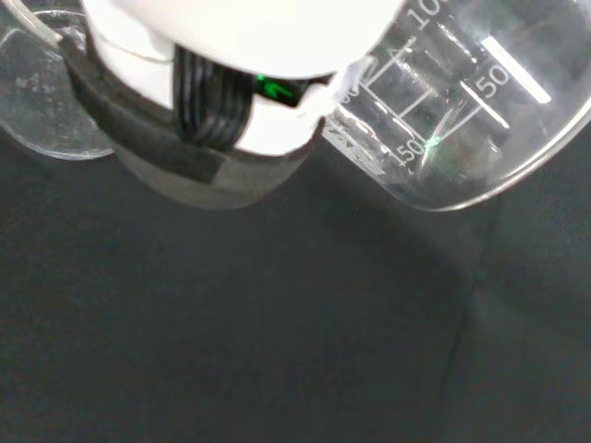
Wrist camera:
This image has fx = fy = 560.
### How much distance separates the camera from point (25,165)? Use a full sentence.
The estimated depth of point (25,165) from the camera is 0.221 metres.

### Camera-to-point (479,361) range? Use a full sentence.
The range from the camera to point (479,361) is 0.321 metres.

### Let me know whether point (157,246) is farther from the camera than 0.59 metres.
No

### At what distance from the camera does point (112,260) appear? Use a full sentence.
The z-distance from the camera to point (112,260) is 0.231 metres.

### From this vantage point, how far off is point (426,384)? Use a full sentence.
Point (426,384) appears at a camera distance of 0.299 metres.

### What's the range from the camera to point (339,214)? Use a full sentence.
Relative to the camera, point (339,214) sits at a depth of 0.290 metres.

